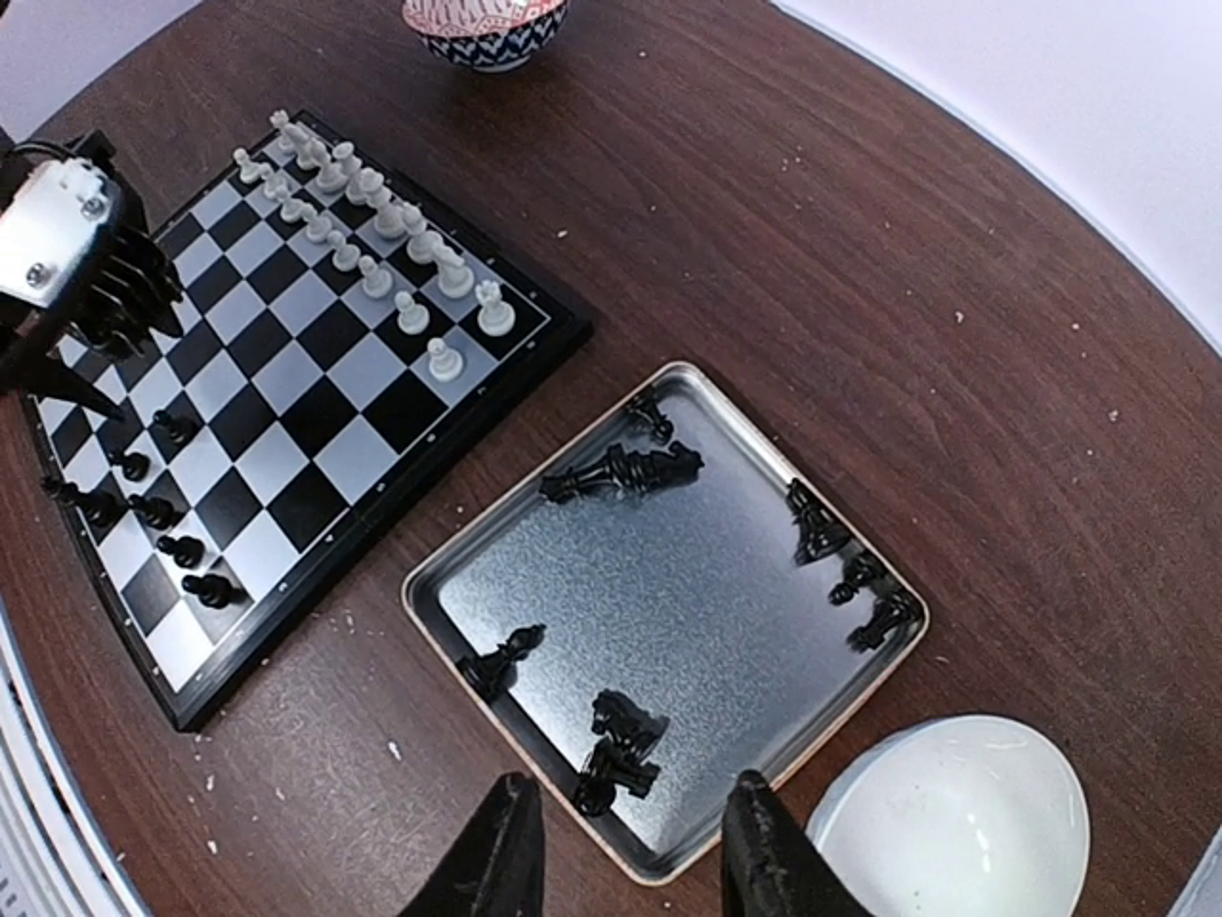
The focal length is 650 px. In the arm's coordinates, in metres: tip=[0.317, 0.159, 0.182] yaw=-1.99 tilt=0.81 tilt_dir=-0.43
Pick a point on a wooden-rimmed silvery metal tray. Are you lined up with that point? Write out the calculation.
Wooden-rimmed silvery metal tray: at (673, 597)
Spot straight below the gripper: (627, 746)
Offset right in the picture: about 0.020 m
Offset up in the picture: about 0.063 m
Picture right, in the arm's axes = (cos(yaw), sin(yaw)) = (cos(-1.99), sin(-1.99)) = (-0.407, -0.913)
Picture up, in the arm's axes = (-sin(yaw), cos(yaw)) = (0.913, -0.407)
Move = offset right * picture right + offset up * picture up = 0.020 * (-0.407, -0.913) + 0.063 * (0.913, -0.407) = (0.049, -0.044) m
New position = tip + move = (0.317, 0.159) + (0.049, -0.044) = (0.366, 0.115) m
Distance to move = sqrt(0.049^2 + (-0.044)^2) = 0.066 m
Lined up (within 0.02 m)? 0.066 >= 0.02, so no
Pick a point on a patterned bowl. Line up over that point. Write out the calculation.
Patterned bowl: at (489, 37)
Spot straight below the gripper: (627, 746)
Offset right in the picture: about -0.078 m
Offset up in the picture: about 0.379 m
Picture right, in the arm's axes = (cos(yaw), sin(yaw)) = (cos(-1.99), sin(-1.99)) = (-0.407, -0.913)
Picture up, in the arm's axes = (-sin(yaw), cos(yaw)) = (0.913, -0.407)
Move = offset right * picture right + offset up * picture up = -0.078 * (-0.407, -0.913) + 0.379 * (0.913, -0.407) = (0.378, -0.083) m
New position = tip + move = (0.317, 0.159) + (0.378, -0.083) = (0.695, 0.076) m
Distance to move = sqrt(0.378^2 + (-0.083)^2) = 0.387 m
Lined up already (within 0.02 m)? 0.387 >= 0.02, so no
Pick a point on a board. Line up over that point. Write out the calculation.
Board: at (329, 428)
Spot straight below the gripper: (627, 746)
Offset right in the picture: about -0.139 m
Offset up in the picture: about 0.136 m
Picture right, in the arm's axes = (cos(yaw), sin(yaw)) = (cos(-1.99), sin(-1.99)) = (-0.407, -0.913)
Picture up, in the arm's axes = (-sin(yaw), cos(yaw)) = (0.913, -0.407)
Move = offset right * picture right + offset up * picture up = -0.139 * (-0.407, -0.913) + 0.136 * (0.913, -0.407) = (0.181, 0.072) m
New position = tip + move = (0.317, 0.159) + (0.181, 0.072) = (0.498, 0.231) m
Distance to move = sqrt(0.181^2 + 0.072^2) = 0.195 m
Lined up already (within 0.02 m)? 0.195 >= 0.02, so no
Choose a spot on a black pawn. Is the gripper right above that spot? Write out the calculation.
Black pawn: at (214, 591)
Spot straight below the gripper: (627, 746)
Offset right in the picture: about -0.188 m
Offset up in the picture: about 0.055 m
Picture right, in the arm's axes = (cos(yaw), sin(yaw)) = (cos(-1.99), sin(-1.99)) = (-0.407, -0.913)
Picture up, in the arm's axes = (-sin(yaw), cos(yaw)) = (0.913, -0.407)
Move = offset right * picture right + offset up * picture up = -0.188 * (-0.407, -0.913) + 0.055 * (0.913, -0.407) = (0.127, 0.149) m
New position = tip + move = (0.317, 0.159) + (0.127, 0.149) = (0.444, 0.308) m
Distance to move = sqrt(0.127^2 + 0.149^2) = 0.196 m
Lined up (within 0.02 m)? 0.196 >= 0.02, so no
